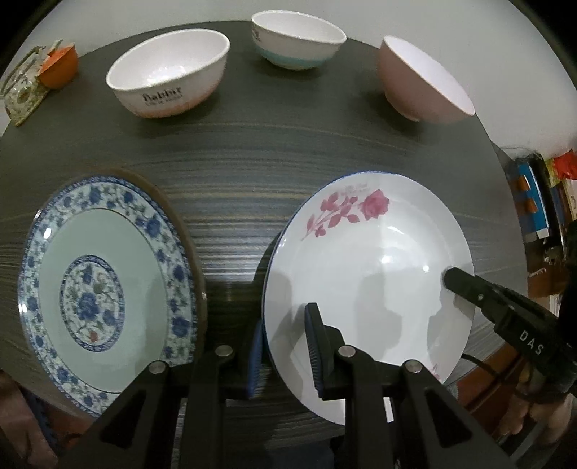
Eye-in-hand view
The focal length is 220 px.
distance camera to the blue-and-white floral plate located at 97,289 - 4.3 in
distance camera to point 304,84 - 6.9 in
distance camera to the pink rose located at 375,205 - 5.6 in
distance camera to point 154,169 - 5.3 in
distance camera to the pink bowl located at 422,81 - 4.8 in
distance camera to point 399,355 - 5.3 in
